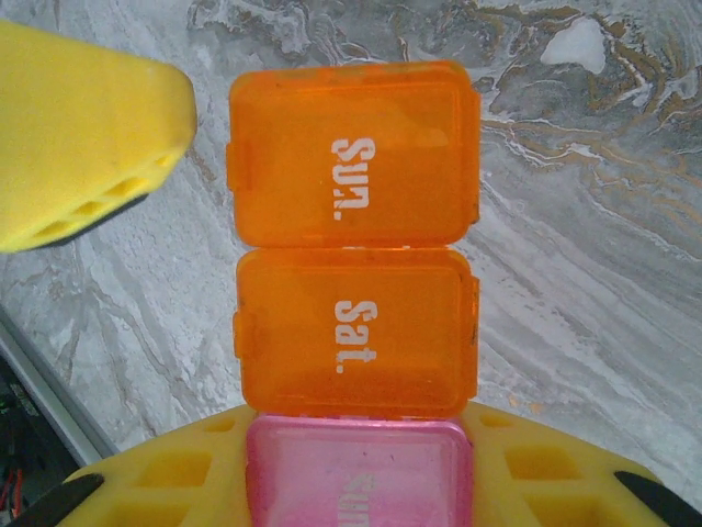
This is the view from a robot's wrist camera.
3D distance between the surface at 505,291 and the containers at 353,253: 0.106 metres
point-to-point distance the surface at 602,165–the surface at 546,45: 0.049 metres
further back: the surface at 505,291 or the containers at 353,253: The surface at 505,291
farthest of the surface at 655,258 and the surface at 86,212: The surface at 655,258
sensor-to-surface at 546,45 distance: 0.154 metres
